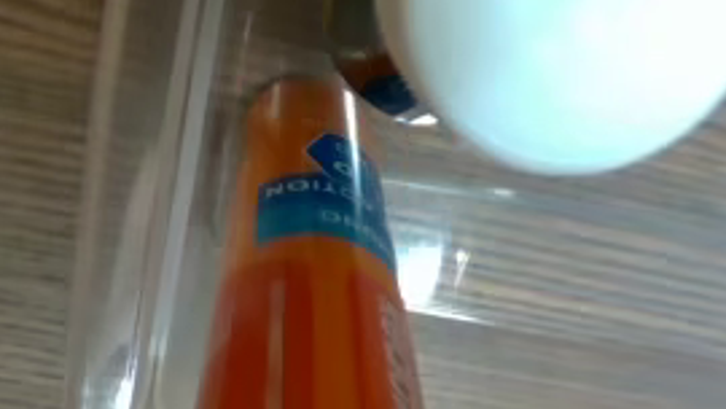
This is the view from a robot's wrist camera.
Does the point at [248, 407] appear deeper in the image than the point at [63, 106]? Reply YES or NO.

NO

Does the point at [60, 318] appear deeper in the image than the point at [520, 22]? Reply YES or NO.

YES

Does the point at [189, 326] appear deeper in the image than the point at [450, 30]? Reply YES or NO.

YES

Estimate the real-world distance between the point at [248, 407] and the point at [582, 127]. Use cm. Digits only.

3.9

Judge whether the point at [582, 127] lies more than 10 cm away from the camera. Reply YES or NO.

NO

